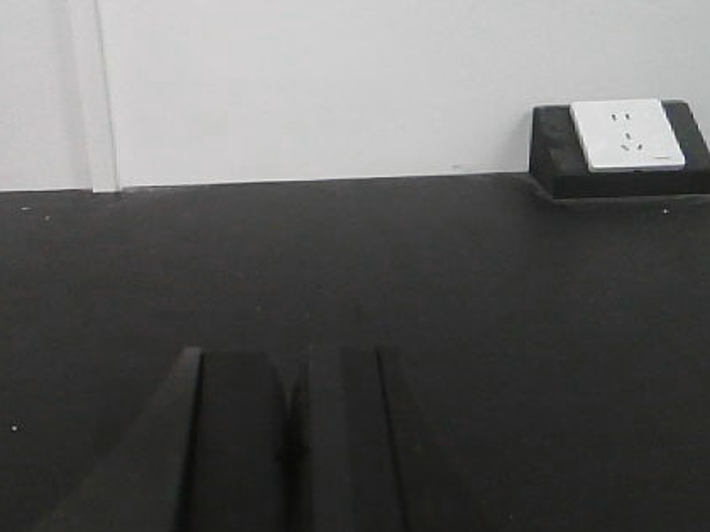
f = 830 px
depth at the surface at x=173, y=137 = 800 millimetres
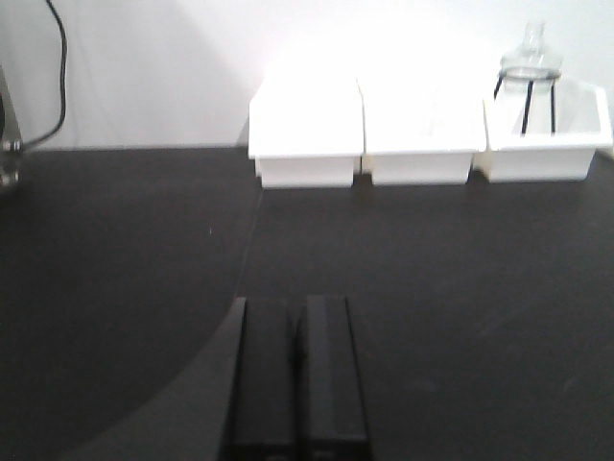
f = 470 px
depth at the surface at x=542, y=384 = 323 millimetres
